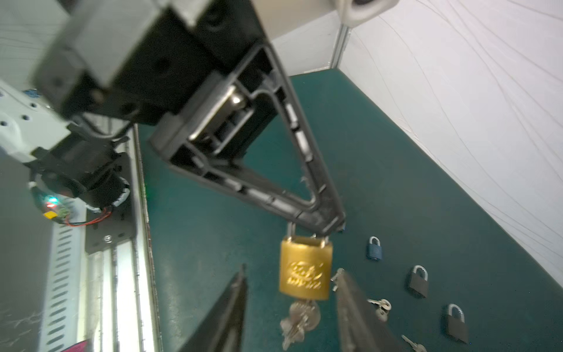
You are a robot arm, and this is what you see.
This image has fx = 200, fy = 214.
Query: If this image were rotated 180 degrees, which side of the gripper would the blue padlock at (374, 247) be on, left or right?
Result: left
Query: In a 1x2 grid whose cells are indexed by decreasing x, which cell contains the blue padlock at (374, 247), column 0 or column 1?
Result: column 0
